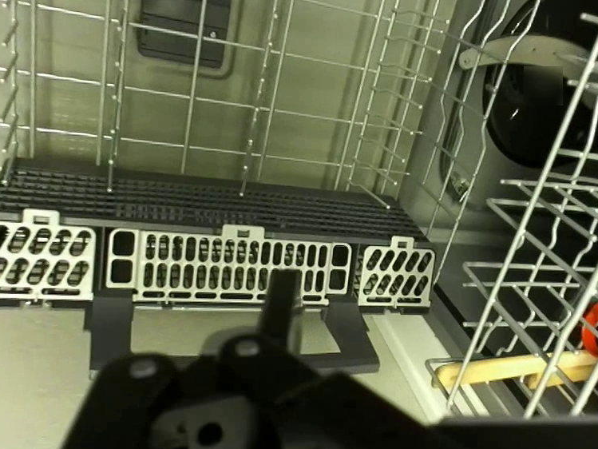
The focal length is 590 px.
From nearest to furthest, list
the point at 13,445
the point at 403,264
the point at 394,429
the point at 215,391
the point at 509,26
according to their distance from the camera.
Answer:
the point at 394,429
the point at 215,391
the point at 13,445
the point at 403,264
the point at 509,26

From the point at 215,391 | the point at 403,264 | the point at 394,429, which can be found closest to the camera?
the point at 394,429

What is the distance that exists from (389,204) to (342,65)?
0.181 m

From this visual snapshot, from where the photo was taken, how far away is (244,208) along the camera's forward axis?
639mm

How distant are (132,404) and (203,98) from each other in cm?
64.9

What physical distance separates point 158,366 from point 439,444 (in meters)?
0.054

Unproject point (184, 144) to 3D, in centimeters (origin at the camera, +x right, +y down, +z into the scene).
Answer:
(-13.0, -9.2, 69.3)

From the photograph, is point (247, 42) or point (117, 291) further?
point (247, 42)

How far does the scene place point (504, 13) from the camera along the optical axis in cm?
72.9

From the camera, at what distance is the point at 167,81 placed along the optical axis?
699mm

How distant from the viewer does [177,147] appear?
73.5 centimetres

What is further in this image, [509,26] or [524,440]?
[509,26]

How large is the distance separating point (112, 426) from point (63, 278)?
484 millimetres

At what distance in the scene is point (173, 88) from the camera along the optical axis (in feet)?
2.311

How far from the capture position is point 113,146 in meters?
0.678

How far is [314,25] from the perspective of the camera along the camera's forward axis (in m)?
0.706

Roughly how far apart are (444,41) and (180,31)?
1.077ft

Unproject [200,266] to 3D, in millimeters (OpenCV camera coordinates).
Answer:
(-94, 41, 578)

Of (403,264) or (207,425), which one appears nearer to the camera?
(207,425)

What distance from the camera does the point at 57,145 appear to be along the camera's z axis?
698 mm

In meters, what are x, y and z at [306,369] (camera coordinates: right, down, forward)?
(0.002, 0.027, 0.108)

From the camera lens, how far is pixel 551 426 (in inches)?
3.66
